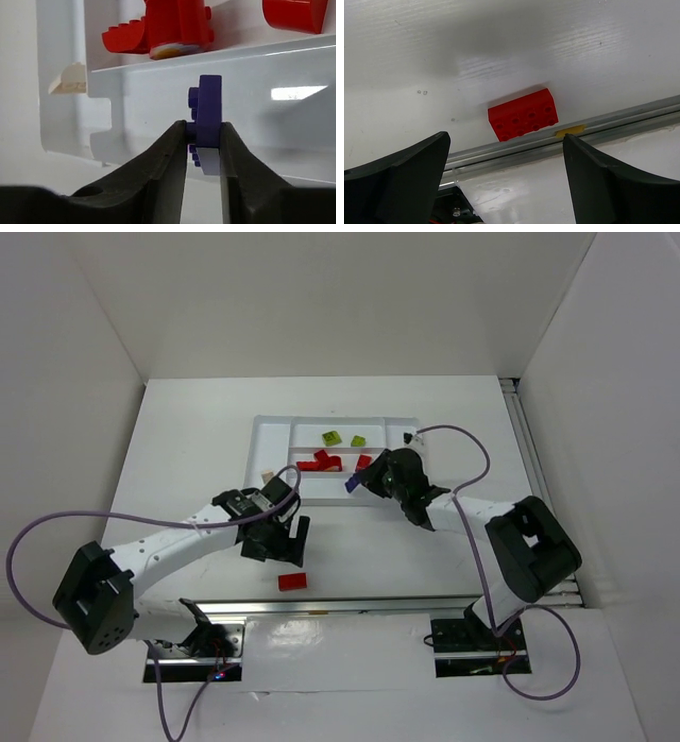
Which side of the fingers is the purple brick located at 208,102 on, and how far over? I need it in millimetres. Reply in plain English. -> 3 mm right, roughly.
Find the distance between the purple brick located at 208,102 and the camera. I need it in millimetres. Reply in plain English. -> I'd estimate 142 mm.
